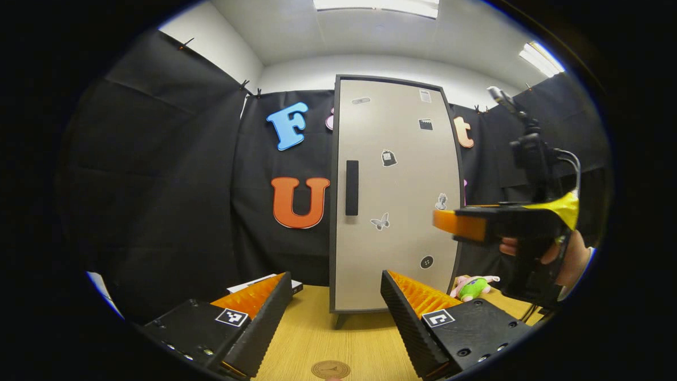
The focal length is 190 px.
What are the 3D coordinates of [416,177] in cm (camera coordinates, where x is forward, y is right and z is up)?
(44.2, 20.1, 3.9)

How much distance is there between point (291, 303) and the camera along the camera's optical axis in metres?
0.608

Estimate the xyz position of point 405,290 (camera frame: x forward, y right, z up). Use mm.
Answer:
(106, 47, -81)

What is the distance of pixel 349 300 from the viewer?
16.36 inches

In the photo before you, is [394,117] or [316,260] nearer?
[394,117]

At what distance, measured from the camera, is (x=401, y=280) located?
0.122 metres

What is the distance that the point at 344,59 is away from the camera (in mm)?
1296

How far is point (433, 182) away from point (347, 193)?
0.772 ft

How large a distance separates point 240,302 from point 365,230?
0.374 meters

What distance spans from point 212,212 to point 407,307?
936 mm

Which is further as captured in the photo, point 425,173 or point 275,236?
point 275,236

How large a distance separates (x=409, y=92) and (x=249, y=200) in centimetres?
90.0

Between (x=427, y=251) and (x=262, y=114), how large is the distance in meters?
1.217

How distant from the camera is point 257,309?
78 mm

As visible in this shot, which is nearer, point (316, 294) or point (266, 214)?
point (316, 294)

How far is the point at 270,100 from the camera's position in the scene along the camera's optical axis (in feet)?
3.480

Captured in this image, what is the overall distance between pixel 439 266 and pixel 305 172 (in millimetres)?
768

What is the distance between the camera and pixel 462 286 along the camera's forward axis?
1.679 ft

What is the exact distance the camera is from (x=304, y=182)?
0.911 m

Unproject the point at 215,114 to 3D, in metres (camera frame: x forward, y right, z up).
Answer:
(0.771, -0.694, 0.486)

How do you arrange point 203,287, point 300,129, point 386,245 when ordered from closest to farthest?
point 386,245, point 203,287, point 300,129

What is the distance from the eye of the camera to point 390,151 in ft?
1.480

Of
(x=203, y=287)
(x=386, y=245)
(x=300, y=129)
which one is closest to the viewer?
(x=386, y=245)
